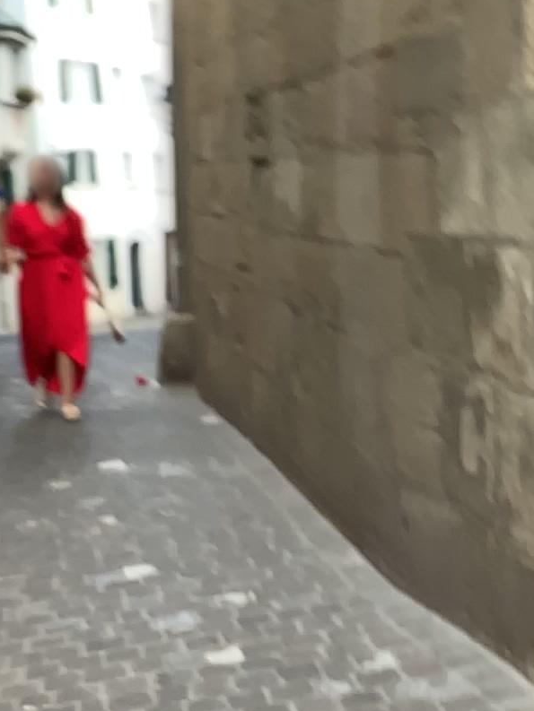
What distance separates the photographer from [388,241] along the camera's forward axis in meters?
4.24

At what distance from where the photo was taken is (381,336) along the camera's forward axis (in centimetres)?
439

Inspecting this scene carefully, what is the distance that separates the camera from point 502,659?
3.65 meters

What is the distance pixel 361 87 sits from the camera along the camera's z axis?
442cm

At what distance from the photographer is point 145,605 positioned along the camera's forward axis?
14.3ft
